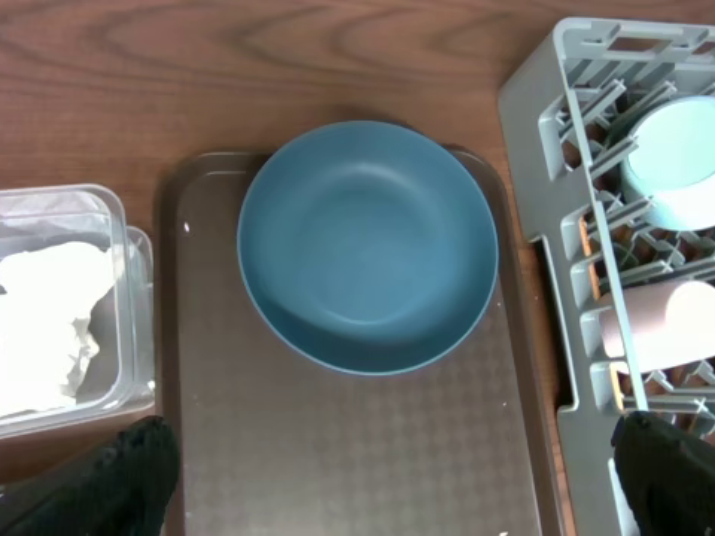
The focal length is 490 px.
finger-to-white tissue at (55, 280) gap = 327 mm.
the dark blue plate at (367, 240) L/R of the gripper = Left.
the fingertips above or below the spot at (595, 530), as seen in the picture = Above.
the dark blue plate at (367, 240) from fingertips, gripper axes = Left 22 mm, down 89 mm, forward 314 mm.
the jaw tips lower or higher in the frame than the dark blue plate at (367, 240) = Lower.
